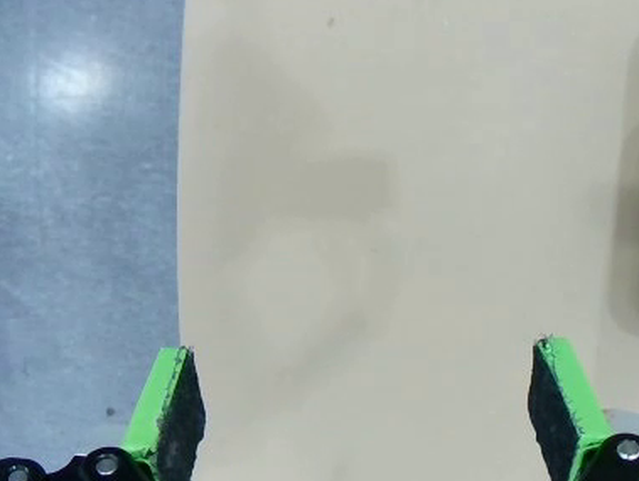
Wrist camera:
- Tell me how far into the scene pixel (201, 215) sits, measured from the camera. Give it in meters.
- 0.326 meters
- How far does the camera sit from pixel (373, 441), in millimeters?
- 366 millimeters
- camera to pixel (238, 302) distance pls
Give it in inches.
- 13.4 inches
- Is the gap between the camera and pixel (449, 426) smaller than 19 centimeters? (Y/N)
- N
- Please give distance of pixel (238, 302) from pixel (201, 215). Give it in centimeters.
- 5.4 centimeters
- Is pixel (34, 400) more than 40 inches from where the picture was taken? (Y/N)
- Y
